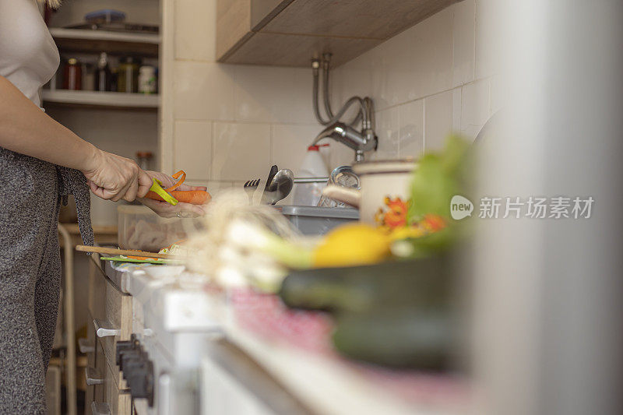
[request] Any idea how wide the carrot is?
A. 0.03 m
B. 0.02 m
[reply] A
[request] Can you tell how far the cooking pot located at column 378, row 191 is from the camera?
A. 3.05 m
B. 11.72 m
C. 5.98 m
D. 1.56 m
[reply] D
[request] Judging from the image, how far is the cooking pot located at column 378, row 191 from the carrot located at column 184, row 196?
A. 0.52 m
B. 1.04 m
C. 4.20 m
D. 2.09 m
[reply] B
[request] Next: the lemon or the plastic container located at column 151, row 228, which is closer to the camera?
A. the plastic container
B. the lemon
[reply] B
